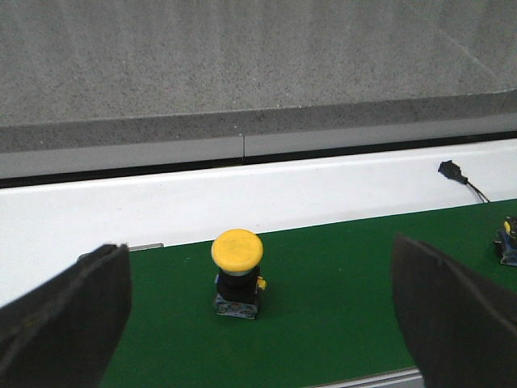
In reality, the yellow button near column 237, row 250 is 37 mm wide.
In camera coordinates, the yellow button near column 237, row 250 has a depth of 288 mm.
